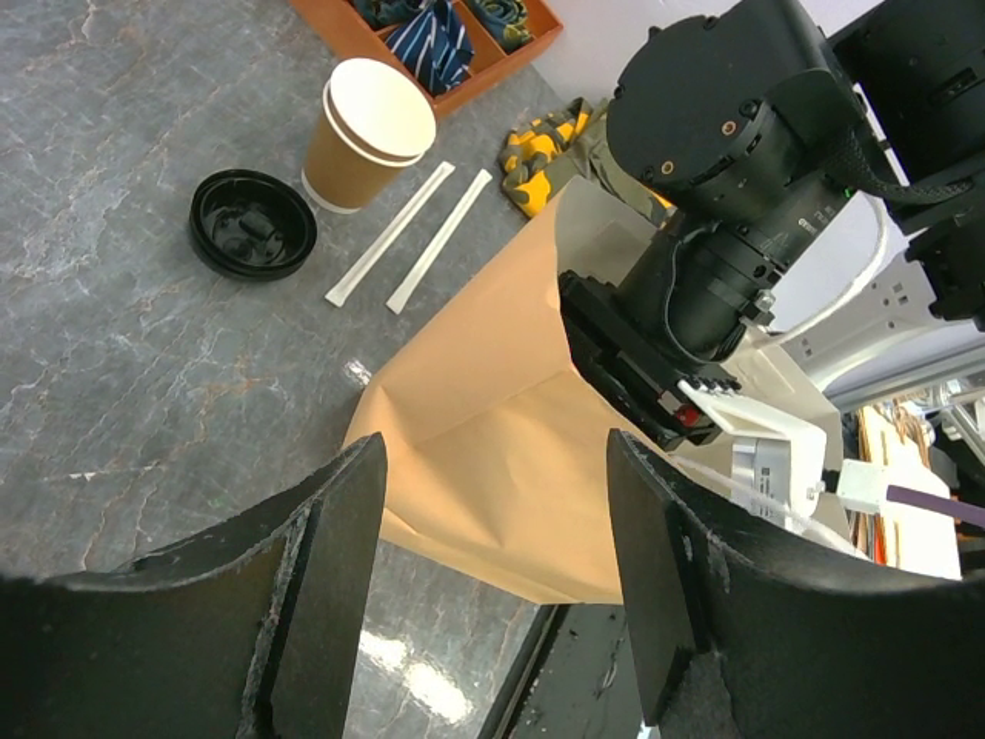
The camera is separated from the tan cup by 45.2 centimeters.
A ruler laid along the tan cup would read about 12.1 centimeters.
The breadth of the tan cup is about 8.4 centimeters.
